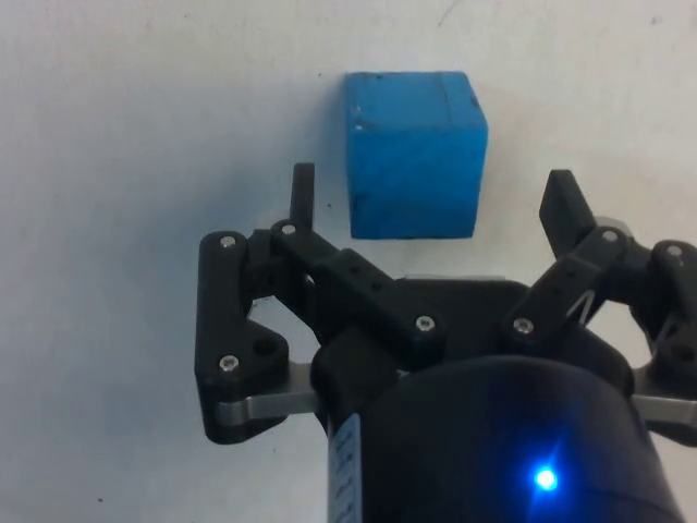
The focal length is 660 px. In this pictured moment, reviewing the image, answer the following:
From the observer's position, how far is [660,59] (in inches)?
10.79

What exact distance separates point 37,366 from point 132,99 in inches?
7.07

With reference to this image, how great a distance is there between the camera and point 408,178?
24.4 cm

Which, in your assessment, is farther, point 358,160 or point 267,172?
point 267,172

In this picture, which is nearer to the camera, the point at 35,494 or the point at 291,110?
the point at 291,110

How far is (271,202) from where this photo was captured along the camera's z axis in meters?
0.311

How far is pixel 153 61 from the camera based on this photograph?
0.267 m

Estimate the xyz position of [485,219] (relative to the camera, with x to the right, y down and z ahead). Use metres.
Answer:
(0.065, -0.026, 0.322)

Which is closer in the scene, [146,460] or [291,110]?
[291,110]

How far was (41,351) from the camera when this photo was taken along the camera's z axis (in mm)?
367

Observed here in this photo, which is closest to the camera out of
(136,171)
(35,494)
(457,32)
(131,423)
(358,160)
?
(358,160)

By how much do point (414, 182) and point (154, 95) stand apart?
11.7 centimetres

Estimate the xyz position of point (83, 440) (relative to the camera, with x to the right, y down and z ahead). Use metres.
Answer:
(-0.167, 0.105, 0.418)

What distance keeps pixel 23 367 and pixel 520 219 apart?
0.926 feet

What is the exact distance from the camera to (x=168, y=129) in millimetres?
286

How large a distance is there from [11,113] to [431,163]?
0.177 meters

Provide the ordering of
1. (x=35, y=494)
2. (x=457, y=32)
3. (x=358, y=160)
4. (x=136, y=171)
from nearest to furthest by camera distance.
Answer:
(x=358, y=160) < (x=457, y=32) < (x=136, y=171) < (x=35, y=494)

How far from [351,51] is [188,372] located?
0.682 feet

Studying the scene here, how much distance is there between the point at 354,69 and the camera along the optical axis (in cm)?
27.2

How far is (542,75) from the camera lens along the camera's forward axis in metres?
0.277

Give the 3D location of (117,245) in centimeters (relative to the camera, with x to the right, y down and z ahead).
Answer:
(-11.4, -1.3, 32.4)

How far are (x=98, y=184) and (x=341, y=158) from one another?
0.111 meters

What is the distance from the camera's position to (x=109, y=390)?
389mm
